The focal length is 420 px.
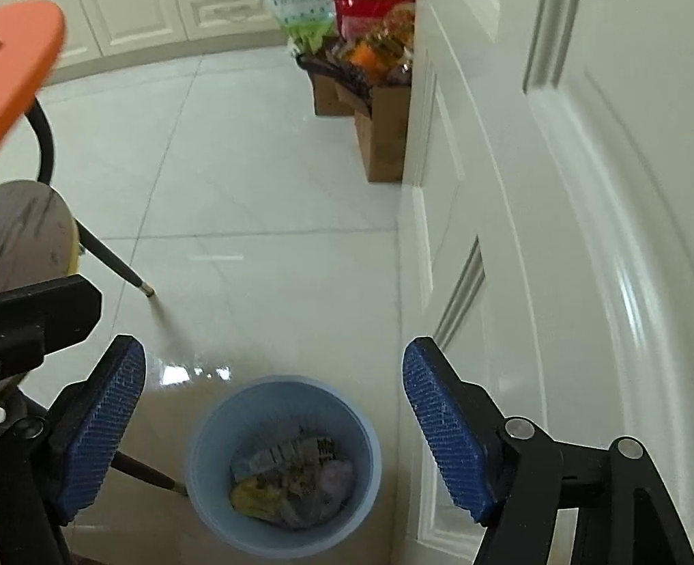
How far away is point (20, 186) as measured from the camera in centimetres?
44.8

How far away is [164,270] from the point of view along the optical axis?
91.5 cm

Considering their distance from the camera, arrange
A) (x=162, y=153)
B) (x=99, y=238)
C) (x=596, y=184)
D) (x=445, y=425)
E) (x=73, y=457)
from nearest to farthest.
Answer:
(x=73, y=457) < (x=445, y=425) < (x=596, y=184) < (x=99, y=238) < (x=162, y=153)

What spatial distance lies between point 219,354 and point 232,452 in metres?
0.251

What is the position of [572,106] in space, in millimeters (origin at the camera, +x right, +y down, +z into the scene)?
(110, -77, 165)

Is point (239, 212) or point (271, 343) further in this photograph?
point (239, 212)

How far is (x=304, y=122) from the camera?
1.195 metres

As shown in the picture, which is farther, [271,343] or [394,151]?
[394,151]

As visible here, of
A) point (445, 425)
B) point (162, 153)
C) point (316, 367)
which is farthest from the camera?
point (162, 153)

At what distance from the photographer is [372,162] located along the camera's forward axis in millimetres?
999

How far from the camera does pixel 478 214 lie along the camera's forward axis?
12.74 inches

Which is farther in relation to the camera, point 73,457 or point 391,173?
point 391,173

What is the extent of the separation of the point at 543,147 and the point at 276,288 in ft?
2.496

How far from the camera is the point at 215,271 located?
0.918m

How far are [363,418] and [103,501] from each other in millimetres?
546

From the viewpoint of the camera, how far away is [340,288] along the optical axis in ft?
2.984

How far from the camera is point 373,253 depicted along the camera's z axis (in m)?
0.958

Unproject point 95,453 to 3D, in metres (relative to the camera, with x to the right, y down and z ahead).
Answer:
(-0.052, 0.039, 0.073)

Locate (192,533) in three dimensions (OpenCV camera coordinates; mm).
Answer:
(-252, 465, 629)

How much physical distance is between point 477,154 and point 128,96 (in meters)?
1.463

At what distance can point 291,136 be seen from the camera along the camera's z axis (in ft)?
3.813

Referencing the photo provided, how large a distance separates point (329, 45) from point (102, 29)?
3.203 ft

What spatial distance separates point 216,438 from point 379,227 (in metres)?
0.623
